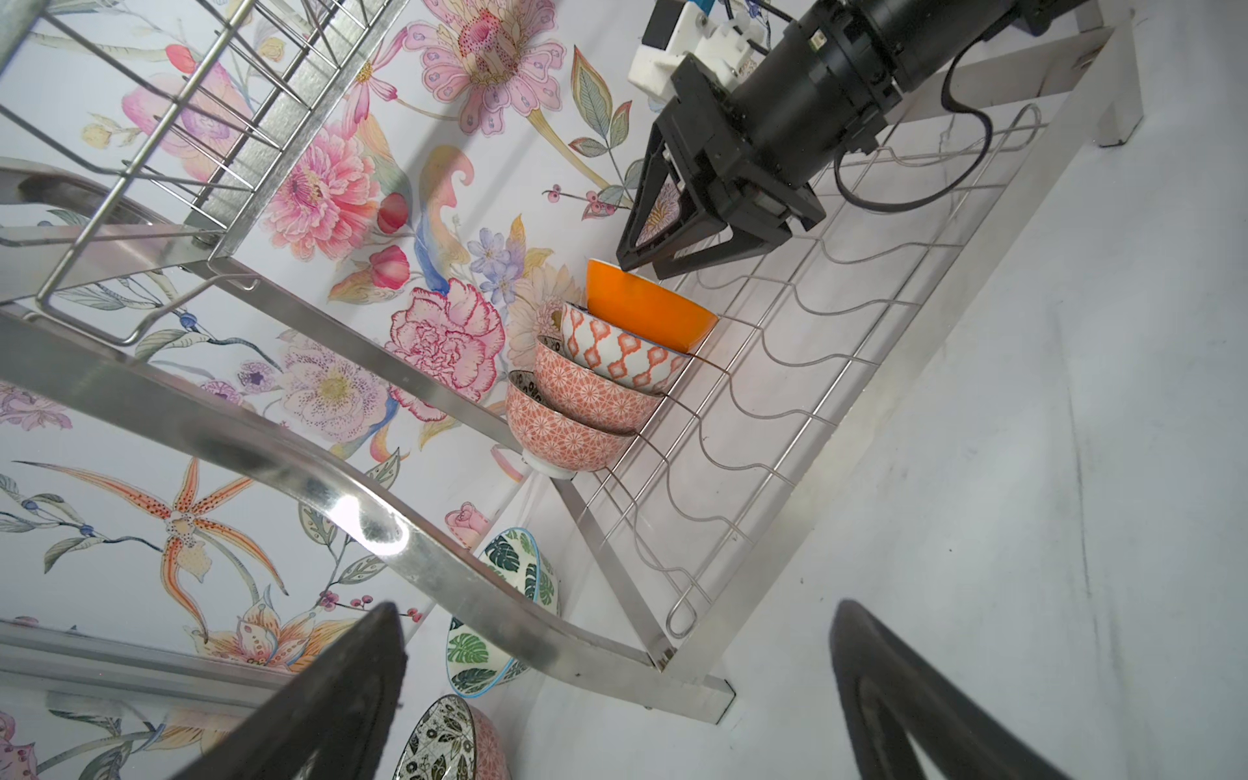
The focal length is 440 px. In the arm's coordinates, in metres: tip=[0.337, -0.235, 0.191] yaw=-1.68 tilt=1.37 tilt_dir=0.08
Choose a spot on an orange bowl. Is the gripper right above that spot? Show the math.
Orange bowl: at (630, 301)
Where the gripper would land: (910, 750)
Offset right in the picture ≈ -0.041 m
Offset up in the picture ≈ 0.227 m
Picture right, in the arm's axes = (cos(yaw), sin(yaw)) = (cos(-1.68), sin(-1.68)) = (-0.109, -0.994)
Picture up, in the arm's axes = (-sin(yaw), cos(yaw)) = (0.994, -0.109)
Move = offset right × picture right + offset up × picture up = -0.041 × (-0.109, -0.994) + 0.227 × (0.994, -0.109) = (0.230, 0.016) m
Target = tip + move = (0.337, -0.235) + (0.230, 0.016) = (0.567, -0.219) m
Distance to move = √(0.230² + 0.016²) = 0.231 m
Lined up (within 0.02 m)? 0.231 ≥ 0.02, so no
